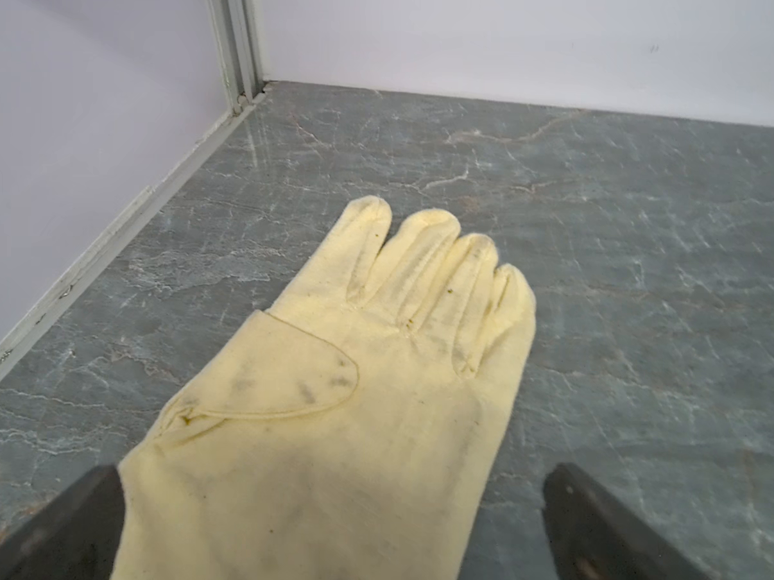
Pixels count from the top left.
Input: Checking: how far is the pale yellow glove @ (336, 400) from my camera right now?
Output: about 20.4 cm
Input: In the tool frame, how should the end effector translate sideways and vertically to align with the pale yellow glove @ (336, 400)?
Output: right by 0.6 cm and down by 6.5 cm
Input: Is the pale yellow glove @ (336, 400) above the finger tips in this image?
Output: yes
